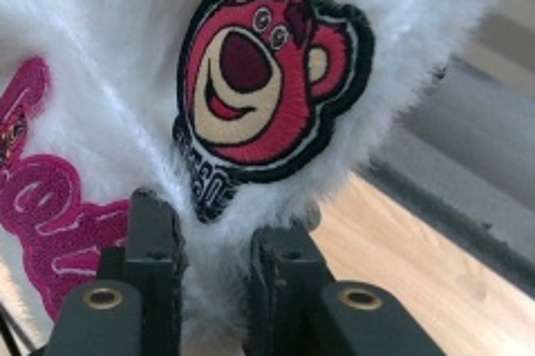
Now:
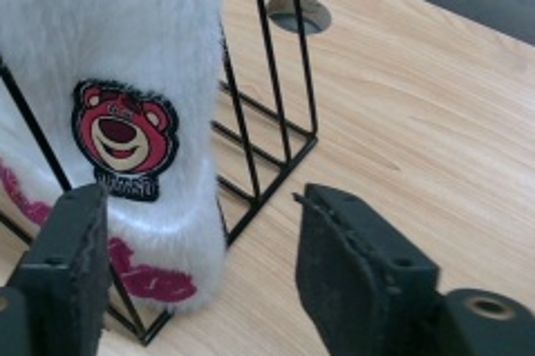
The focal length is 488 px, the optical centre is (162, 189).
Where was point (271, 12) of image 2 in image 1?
hidden
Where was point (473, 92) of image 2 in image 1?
[434, 317]
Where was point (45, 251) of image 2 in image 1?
on the gripper
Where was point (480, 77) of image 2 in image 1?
[443, 300]
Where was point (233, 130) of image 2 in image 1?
hidden
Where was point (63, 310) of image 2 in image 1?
on the gripper
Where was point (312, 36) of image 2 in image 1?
hidden
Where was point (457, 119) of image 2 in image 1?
hidden
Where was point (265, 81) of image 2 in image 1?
hidden
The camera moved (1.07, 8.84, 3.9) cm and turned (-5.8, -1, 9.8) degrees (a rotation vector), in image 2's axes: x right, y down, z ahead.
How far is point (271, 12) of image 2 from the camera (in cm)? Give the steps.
Same point in image 1: hidden, so can't triangulate
Estimated depth ~ 36.2 cm
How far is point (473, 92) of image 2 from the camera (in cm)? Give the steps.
Same point in image 1: (434, 317)
Lens distortion: small
With the camera's turn undone = (434, 317) rotated by (5.8, 1, -9.8) degrees = (454, 219)
Shift in y = 219 - 92 = 127 px
Pixels from centre = 219 - 189 = 30 px
Depth = (focal length * move down - pixels from centre * move ahead) / shift = (488 * 8.84 - 30 * 3.9) / 127 = (4313.92 - 117) / 127 = 4196.92 / 127 = 33.0 cm
